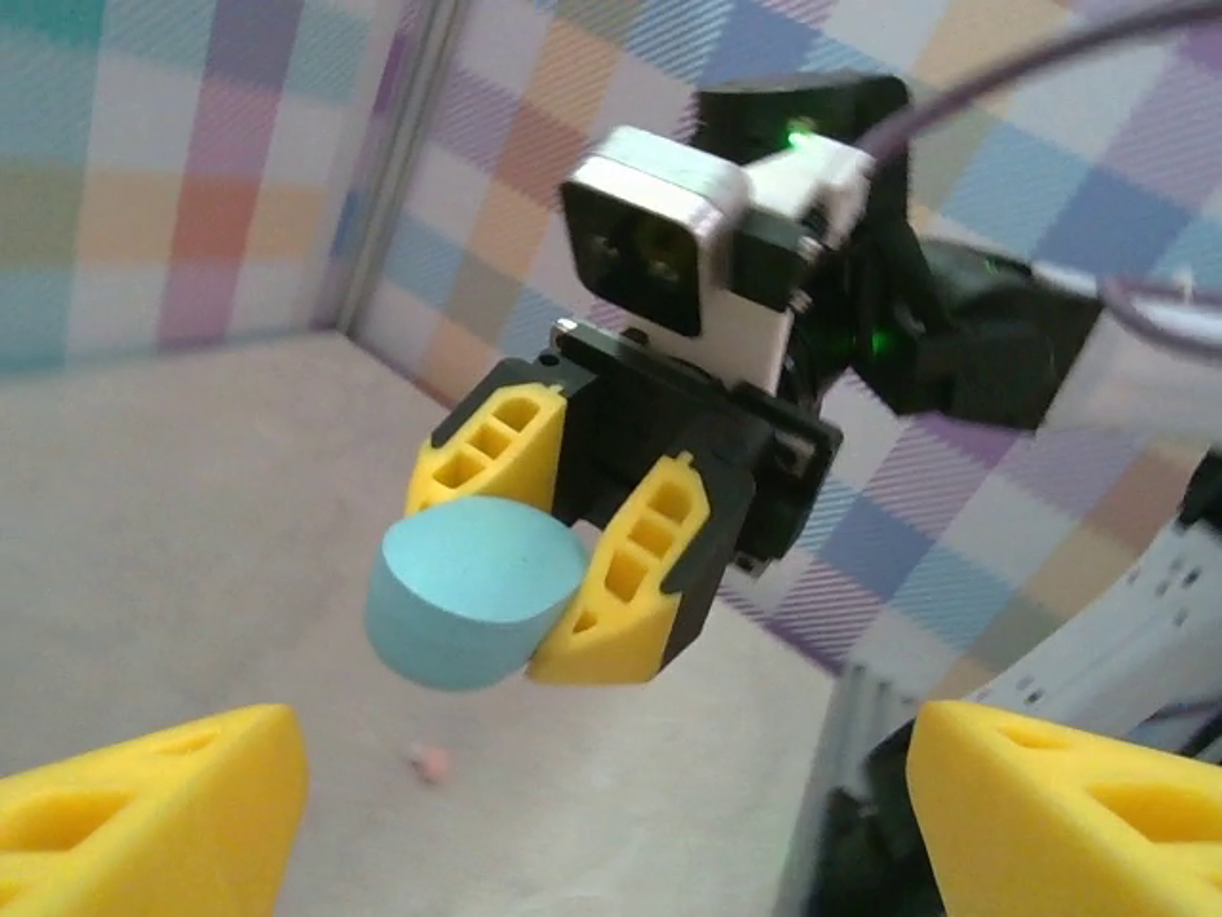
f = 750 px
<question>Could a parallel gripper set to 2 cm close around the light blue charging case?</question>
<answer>no</answer>
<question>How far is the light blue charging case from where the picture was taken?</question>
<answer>15.9 cm</answer>
